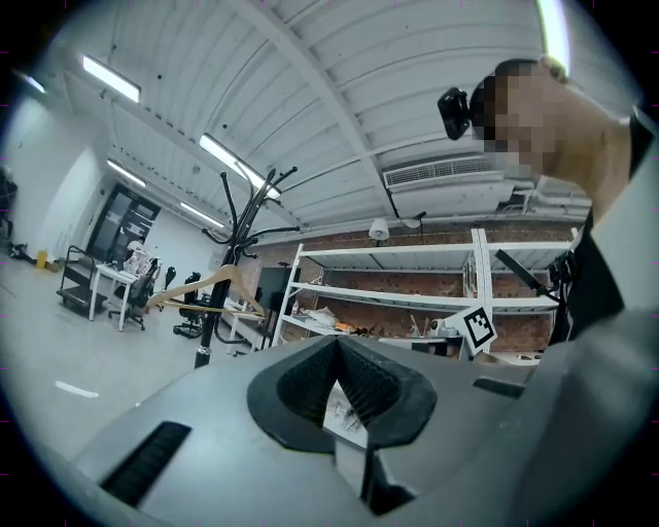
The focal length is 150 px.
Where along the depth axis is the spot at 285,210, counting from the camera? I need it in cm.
294

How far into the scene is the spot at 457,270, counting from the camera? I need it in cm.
139

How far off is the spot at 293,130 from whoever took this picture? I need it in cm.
136

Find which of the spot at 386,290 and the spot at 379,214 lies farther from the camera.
spot at 379,214

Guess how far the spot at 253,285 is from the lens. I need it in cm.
360

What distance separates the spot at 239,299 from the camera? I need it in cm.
369

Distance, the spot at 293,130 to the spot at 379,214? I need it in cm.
175

